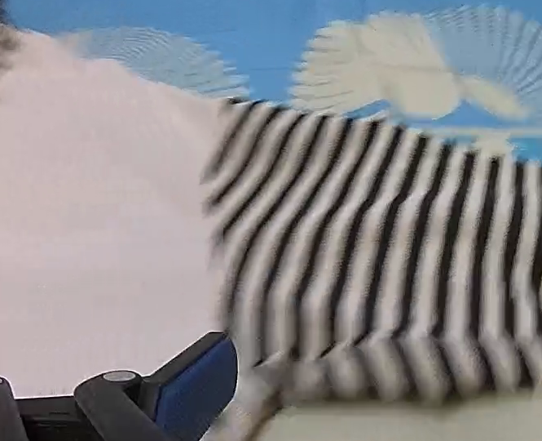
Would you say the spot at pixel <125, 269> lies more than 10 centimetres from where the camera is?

yes

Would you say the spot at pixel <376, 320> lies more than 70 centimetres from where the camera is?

no

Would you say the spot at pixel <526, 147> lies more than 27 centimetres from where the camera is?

yes

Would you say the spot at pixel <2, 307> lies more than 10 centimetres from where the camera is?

yes

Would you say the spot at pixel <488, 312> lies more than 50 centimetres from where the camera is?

no

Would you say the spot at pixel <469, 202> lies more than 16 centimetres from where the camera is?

yes

